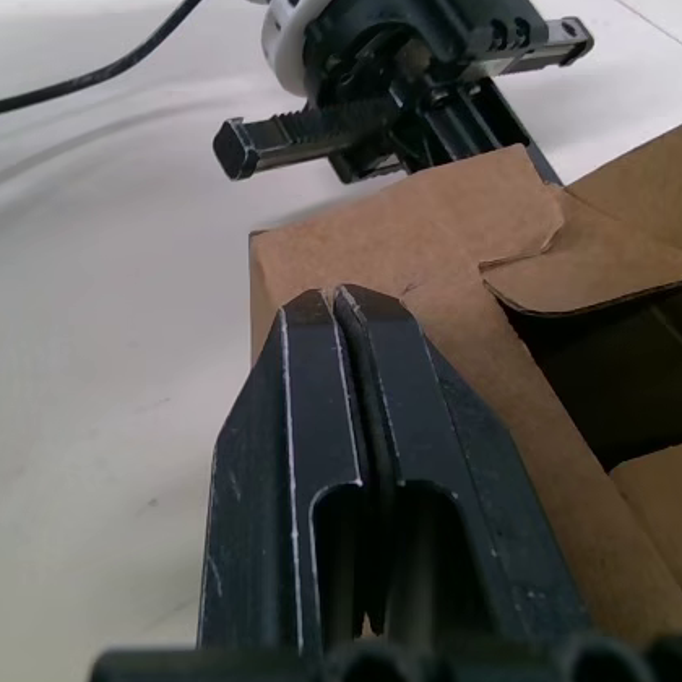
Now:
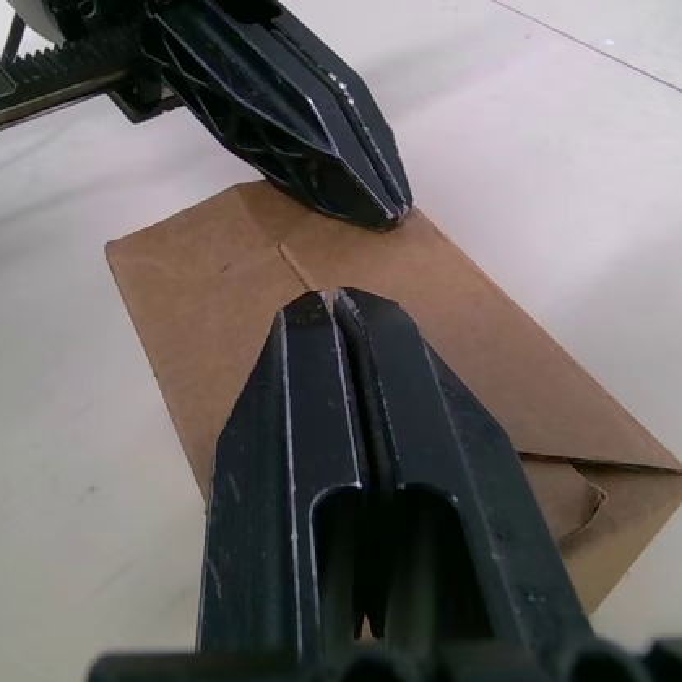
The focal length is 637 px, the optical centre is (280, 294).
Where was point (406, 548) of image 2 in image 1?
on the gripper
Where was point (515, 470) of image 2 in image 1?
on the gripper
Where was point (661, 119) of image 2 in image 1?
out of view
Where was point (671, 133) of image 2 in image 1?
out of view
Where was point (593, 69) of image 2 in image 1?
out of view
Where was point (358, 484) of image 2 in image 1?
on the gripper
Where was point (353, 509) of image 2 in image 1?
on the gripper
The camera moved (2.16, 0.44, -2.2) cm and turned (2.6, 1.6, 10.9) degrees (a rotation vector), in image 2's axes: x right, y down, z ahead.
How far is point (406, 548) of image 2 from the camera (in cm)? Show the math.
In image 1: it moves with the camera, so can't triangulate
Estimated depth ≈ 6.1 cm
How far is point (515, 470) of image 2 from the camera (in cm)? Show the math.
In image 1: it moves with the camera, so can't triangulate
Estimated depth ≈ 6.3 cm
